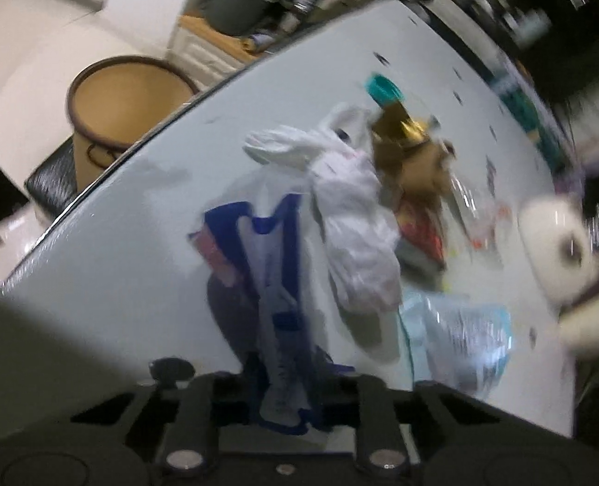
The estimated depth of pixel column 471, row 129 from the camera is 20.4 inches.
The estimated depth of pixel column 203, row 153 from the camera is 9.2 inches.
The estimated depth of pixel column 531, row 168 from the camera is 25.2 inches.
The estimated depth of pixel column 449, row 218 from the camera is 13.8 inches.
